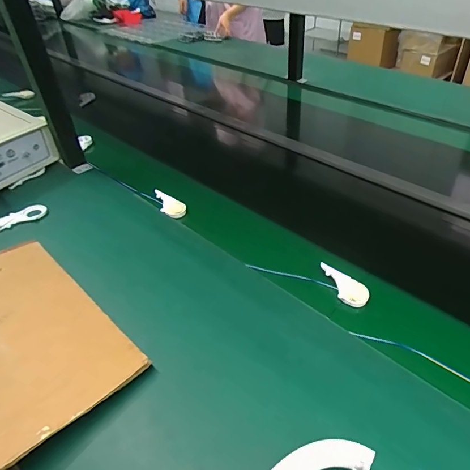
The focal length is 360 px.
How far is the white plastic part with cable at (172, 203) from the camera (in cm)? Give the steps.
Edges: (154, 193), (186, 210)
Actual span ≈ 7.7 cm
Span in the image = √((186 − 154)² + (210 − 193)²) = 36 px
Distance = focal length × actual span ÷ span in the image = 360 × 7.7 ÷ 36 = 77.0 cm
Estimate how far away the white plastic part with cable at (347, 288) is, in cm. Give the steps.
Edges: (320, 267), (369, 294)
Actual span ≈ 9.2 cm
Span in the image = √((369 − 320)² + (294 − 267)²) = 56 px
Distance = focal length × actual span ÷ span in the image = 360 × 9.2 ÷ 56 = 59.1 cm
